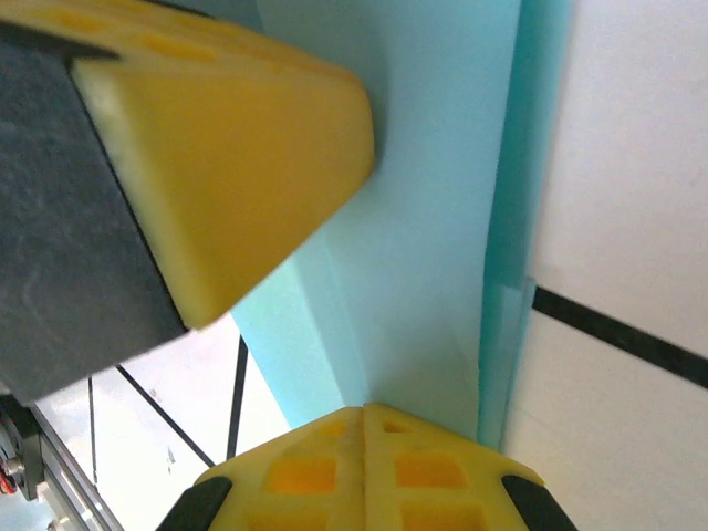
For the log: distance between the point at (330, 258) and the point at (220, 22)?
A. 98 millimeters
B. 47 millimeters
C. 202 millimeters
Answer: B.
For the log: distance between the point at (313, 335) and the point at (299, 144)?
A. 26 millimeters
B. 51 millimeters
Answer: B.
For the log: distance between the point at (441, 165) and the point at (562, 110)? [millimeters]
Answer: 18 millimeters.
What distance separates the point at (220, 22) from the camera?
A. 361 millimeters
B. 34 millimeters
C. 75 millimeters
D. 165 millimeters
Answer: C.
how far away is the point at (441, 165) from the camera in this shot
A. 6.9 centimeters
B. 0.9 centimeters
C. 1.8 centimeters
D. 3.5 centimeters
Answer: A.
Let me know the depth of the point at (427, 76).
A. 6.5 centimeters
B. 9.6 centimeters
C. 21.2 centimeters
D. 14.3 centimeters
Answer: A.
